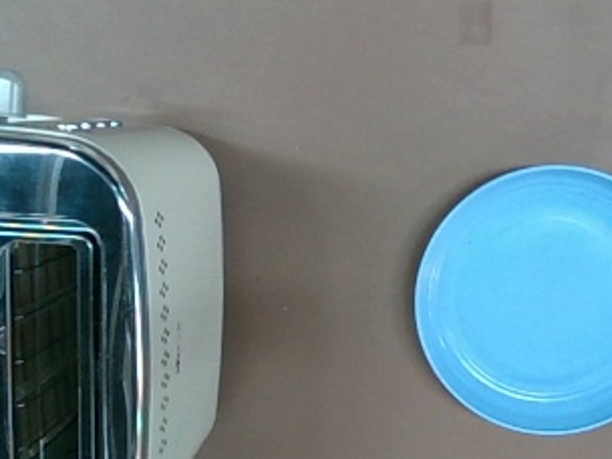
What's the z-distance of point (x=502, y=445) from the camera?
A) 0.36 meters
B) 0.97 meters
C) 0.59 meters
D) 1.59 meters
C
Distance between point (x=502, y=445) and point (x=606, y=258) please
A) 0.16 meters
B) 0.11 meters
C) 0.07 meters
A
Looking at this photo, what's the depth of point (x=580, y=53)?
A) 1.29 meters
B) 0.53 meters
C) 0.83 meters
B
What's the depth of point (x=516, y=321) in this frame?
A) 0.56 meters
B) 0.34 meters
A
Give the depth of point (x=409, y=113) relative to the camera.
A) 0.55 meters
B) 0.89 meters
A
